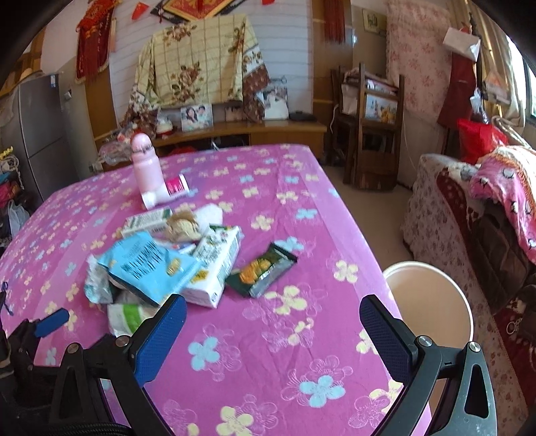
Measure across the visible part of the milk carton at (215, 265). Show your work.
Physical size ~ 5.2 cm
Edge pixels: (193, 256), (230, 271)
Size in the image = sqrt((230 - 193)**2 + (271 - 256)**2) = 40 px
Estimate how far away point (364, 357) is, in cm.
18.0
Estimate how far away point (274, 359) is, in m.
0.188
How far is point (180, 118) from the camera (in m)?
1.323
